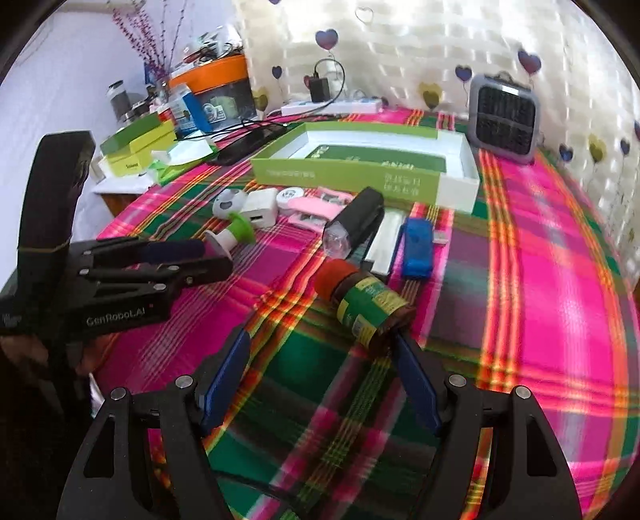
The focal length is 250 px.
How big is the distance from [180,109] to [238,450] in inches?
30.59

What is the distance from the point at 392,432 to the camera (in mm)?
97

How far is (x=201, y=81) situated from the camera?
1.540 feet

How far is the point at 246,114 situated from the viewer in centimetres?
59.0

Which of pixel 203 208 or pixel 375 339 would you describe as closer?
pixel 375 339

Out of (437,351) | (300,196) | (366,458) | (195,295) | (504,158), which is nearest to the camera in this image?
(366,458)

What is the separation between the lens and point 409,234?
16.7cm

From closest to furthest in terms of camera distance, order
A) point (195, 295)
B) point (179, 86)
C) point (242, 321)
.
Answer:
point (242, 321), point (195, 295), point (179, 86)

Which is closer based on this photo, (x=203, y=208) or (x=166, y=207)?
(x=203, y=208)

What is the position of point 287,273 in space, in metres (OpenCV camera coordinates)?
(-0.023, 0.004, 0.177)

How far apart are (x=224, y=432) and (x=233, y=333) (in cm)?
6.2

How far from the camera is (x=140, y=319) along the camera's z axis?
0.095 metres

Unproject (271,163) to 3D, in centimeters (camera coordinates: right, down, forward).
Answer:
(-5.1, -11.4, 24.6)

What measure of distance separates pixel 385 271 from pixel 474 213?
123 millimetres

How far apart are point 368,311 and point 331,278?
0.031 meters

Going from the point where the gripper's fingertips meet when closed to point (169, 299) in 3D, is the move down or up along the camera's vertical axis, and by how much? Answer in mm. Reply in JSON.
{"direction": "up", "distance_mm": 21}

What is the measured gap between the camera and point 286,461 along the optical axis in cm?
9.3

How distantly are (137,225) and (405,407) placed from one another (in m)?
0.378

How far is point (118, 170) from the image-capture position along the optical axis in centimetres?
54.1

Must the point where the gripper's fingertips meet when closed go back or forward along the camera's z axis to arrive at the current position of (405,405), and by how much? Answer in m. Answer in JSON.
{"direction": "back", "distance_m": 0.024}

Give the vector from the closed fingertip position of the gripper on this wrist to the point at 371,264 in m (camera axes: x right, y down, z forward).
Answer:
(0.034, -0.039, 0.031)

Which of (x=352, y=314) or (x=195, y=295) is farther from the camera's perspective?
(x=195, y=295)

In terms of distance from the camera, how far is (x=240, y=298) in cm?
16.7

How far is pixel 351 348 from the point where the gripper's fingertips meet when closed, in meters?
0.020

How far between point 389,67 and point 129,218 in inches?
25.44

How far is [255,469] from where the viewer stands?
0.296ft

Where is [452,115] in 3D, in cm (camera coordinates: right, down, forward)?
(33.1, -37.9, 45.6)
